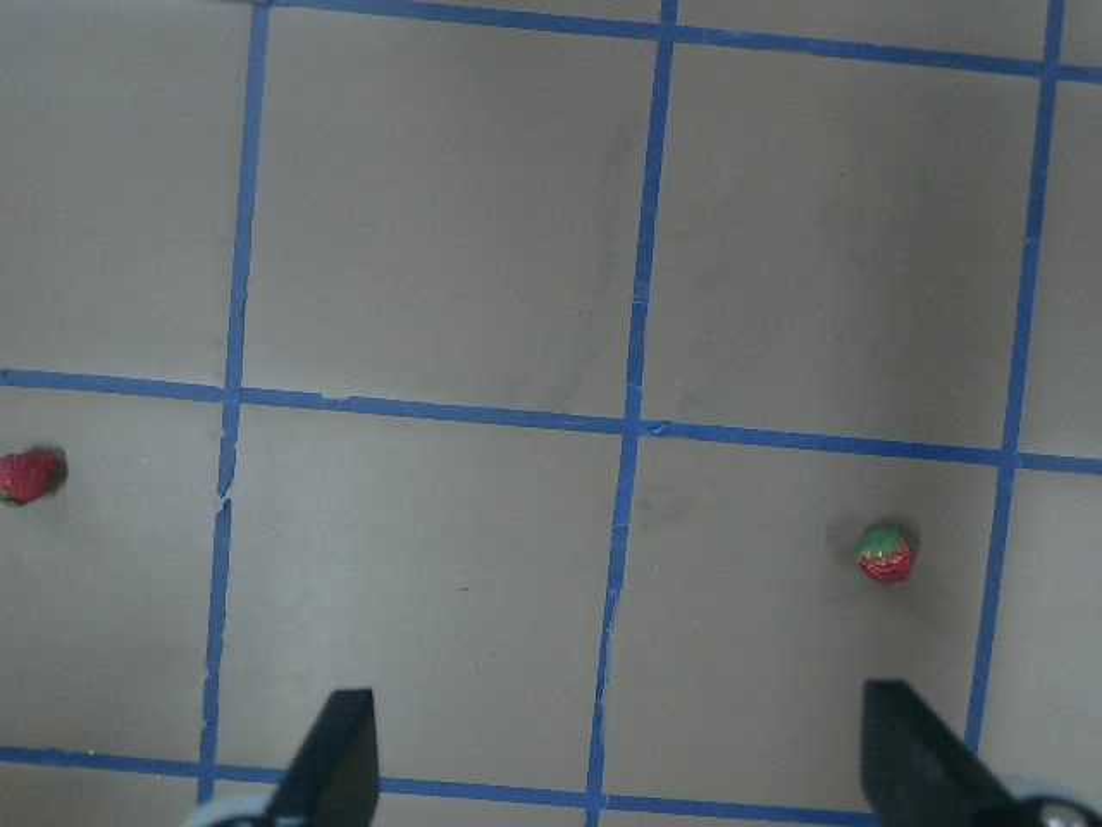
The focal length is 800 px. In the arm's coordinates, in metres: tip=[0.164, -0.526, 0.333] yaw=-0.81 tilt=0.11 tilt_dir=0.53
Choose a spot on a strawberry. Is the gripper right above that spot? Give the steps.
Strawberry: pixel (28, 474)
Where the gripper would land: (566, 513)
Offset right in the picture ~ -0.312 m
Offset up in the picture ~ 0.032 m
Picture right, in the arm's axes = (cos(yaw), sin(yaw)) = (cos(-0.81), sin(-0.81)) = (0.689, -0.724)
Picture up, in the arm's axes = (-sin(yaw), cos(yaw)) = (0.724, 0.689)
Move = offset right * picture right + offset up * picture up = -0.312 * (0.689, -0.724) + 0.032 * (0.724, 0.689) = (-0.192, 0.248) m
Target = tip + move = (0.164, -0.526) + (-0.192, 0.248) = (-0.028, -0.278) m
Distance to move = sqrt((-0.192)**2 + 0.248**2) = 0.314 m
Lined up (within 0.02 m)? 0.314 >= 0.02, so no
